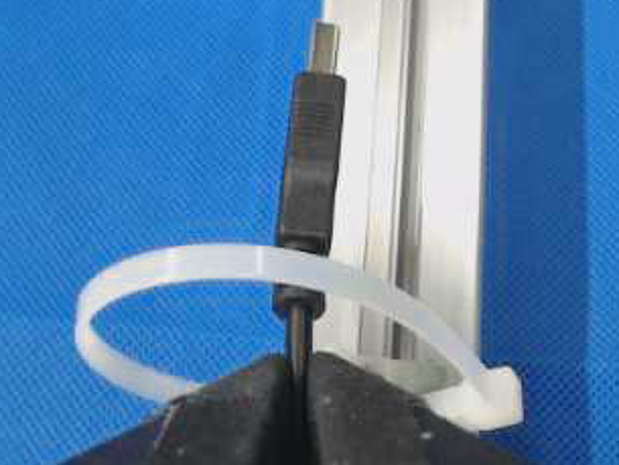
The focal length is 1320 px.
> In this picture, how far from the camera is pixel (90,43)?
0.268m
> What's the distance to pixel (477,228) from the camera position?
0.212m
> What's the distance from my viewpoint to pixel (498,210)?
0.249m
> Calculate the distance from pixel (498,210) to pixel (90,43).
0.088m
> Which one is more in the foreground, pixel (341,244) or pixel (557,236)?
pixel (341,244)
